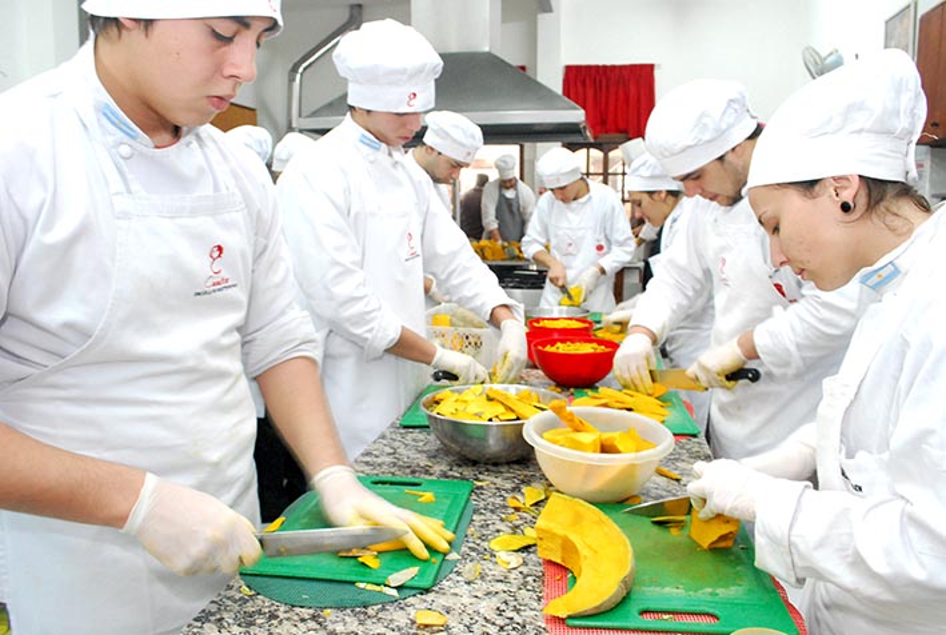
The width across the cream colored plastic bowl near (598, 466) works out to 0.7 ft.
The width across the pumpkin half works out to 0.4 ft.
The object referred to as the large metal bowl near (483, 431) is roughly 0.8 ft long.
End to end, the white chef hat near (846, 124) spans about 0.9 ft.
From the camera's viewpoint, the farther of the large metal bowl near (483, 431) and the kitchen knife near (324, 539) is the large metal bowl.
